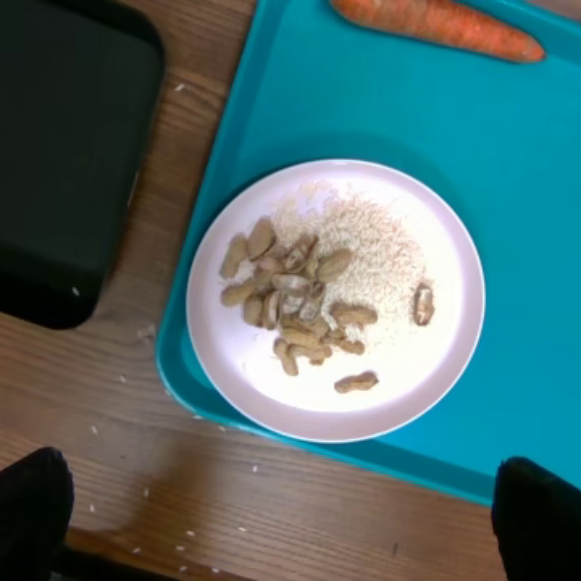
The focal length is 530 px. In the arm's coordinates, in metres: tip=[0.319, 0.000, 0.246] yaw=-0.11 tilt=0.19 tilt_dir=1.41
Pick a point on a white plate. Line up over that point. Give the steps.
White plate: pixel (294, 404)
Going straight down, the gripper lands at: (280, 246)
Offset right in the image: about 0.010 m
Offset up in the image: about -0.113 m
Image right, in the arm's axes = (cos(yaw), sin(yaw)) = (cos(-0.11), sin(-0.11)) = (0.994, -0.110)
Image up, in the arm's axes = (-sin(yaw), cos(yaw)) = (0.110, 0.994)
Move = offset right * image right + offset up * image up = 0.010 * (0.994, -0.110) + (-0.113) * (0.110, 0.994) = (-0.002, -0.113) m
Target = tip + move = (0.319, 0.000) + (-0.002, -0.113) = (0.317, -0.113) m
Length of the move = sqrt((-0.002)^2 + (-0.113)^2) = 0.113 m
Already lined up (within 0.02 m)? 0.113 >= 0.02, so no
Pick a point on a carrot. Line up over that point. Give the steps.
Carrot: pixel (446, 23)
Going straight down, the gripper lands at: (280, 246)
Offset right in the image: about 0.089 m
Offset up in the image: about 0.126 m
Image right, in the arm's axes = (cos(yaw), sin(yaw)) = (cos(-0.11), sin(-0.11)) = (0.994, -0.110)
Image up, in the arm's axes = (-sin(yaw), cos(yaw)) = (0.110, 0.994)
Move = offset right * image right + offset up * image up = 0.089 * (0.994, -0.110) + 0.126 * (0.110, 0.994) = (0.102, 0.115) m
Target = tip + move = (0.319, 0.000) + (0.102, 0.115) = (0.421, 0.115) m
Length of the move = sqrt(0.102^2 + 0.115^2) = 0.154 m
Already lined up (within 0.02 m)? 0.154 >= 0.02, so no
